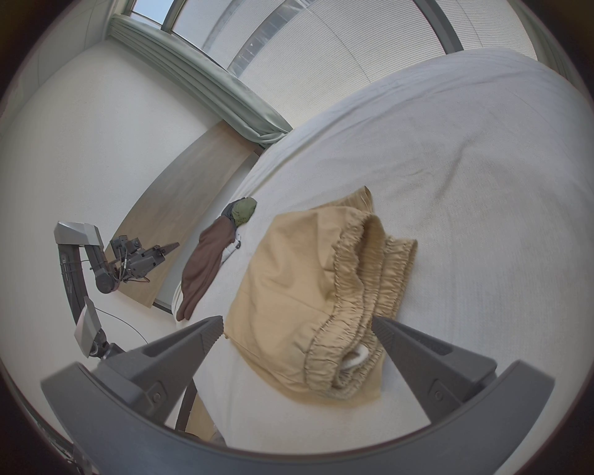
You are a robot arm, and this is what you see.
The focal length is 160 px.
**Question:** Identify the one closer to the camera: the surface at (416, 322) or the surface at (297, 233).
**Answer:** the surface at (416, 322)

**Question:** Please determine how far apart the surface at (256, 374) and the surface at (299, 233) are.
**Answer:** 8.1 in

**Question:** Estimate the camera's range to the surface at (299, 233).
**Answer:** 8.9 in

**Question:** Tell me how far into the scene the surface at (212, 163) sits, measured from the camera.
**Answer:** 40.4 in

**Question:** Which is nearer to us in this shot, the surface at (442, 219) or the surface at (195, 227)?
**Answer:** the surface at (442, 219)

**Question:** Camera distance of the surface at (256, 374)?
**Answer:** 6.8 in

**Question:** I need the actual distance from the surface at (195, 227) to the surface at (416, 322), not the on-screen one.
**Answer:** 43.7 in

